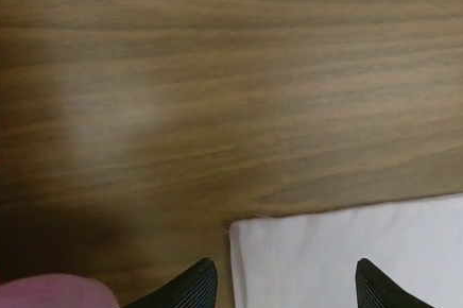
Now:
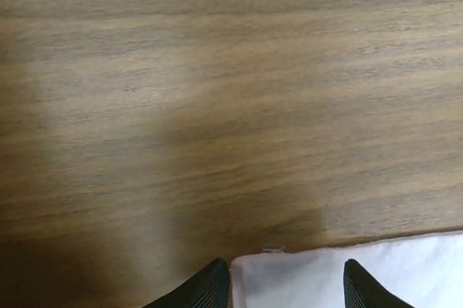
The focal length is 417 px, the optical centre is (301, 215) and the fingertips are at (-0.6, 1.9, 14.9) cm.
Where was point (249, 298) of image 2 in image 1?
[243, 259]
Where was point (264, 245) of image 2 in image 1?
[254, 212]
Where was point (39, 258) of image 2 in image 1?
[63, 224]
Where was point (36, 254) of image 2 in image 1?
[60, 220]
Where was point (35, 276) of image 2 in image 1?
[60, 239]
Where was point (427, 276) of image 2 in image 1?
[387, 239]
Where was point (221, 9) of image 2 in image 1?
[222, 24]
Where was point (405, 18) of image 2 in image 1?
[357, 34]
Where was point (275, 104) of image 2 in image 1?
[262, 98]
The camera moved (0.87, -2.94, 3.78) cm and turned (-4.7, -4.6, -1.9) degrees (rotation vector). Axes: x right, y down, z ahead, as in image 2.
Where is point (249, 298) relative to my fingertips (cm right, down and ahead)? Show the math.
Match in image 1: (243, 259)
Lens distortion: small
Corrected for the turn = (243, 259) rotated by (4.7, 4.6, 1.9) degrees = (276, 223)
Shift in y = 223 - 298 = -75 px
Pixels from centre = 223 - 215 = 8 px
Depth = (focal length · move down - pixels from centre · move ahead) / shift = (417 · (-2.94) - 8 · 3.78) / (-75) = (-1225.98 - 30.24) / (-75) = -1256.22 / (-75) = 16.7 cm
Right of the camera = (x - centre x) · depth / focal length = (249 - 301) · 16.7 / 417 = -2.1 cm
Down from the camera = (y - centre y) · depth / focal length = (298 - 215) · 16.7 / 417 = 3.3 cm
Offset = (right, down, depth) - fingertips = (-2.1, 3.3, 16.7) - (-0.6, 1.9, 14.9) = (-1.5, 1.4, 1.8) cm
If I closed now, would that point be between the fingertips? no
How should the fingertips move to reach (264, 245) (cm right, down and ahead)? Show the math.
Match in image 1: (254, 212)
Lens distortion: small
Corrected for the turn = (254, 212) rotated by (4.7, 4.6, 1.9) degrees = (288, 177)
Shift in y = 177 - 245 = -68 px
Pixels from centre = 177 - 215 = -38 px
Depth = (focal length · move down - pixels from centre · move ahead) / shift = (417 · (-2.94) - (-38) · 3.78) / (-68) = (-1225.98 - (-143.64)) / (-68) = -1082.34 / (-68) = 15.9 cm
Right of the camera = (x - centre x) · depth / focal length = (264 - 301) · 15.9 / 417 = -1.4 cm
Down from the camera = (y - centre y) · depth / focal length = (245 - 215) · 15.9 / 417 = 1.1 cm
Offset = (right, down, depth) - fingertips = (-1.4, 1.1, 15.9) - (-0.6, 1.9, 14.9) = (-0.8, -0.8, 1.0) cm
If I closed now, would that point be between the fingertips? maybe
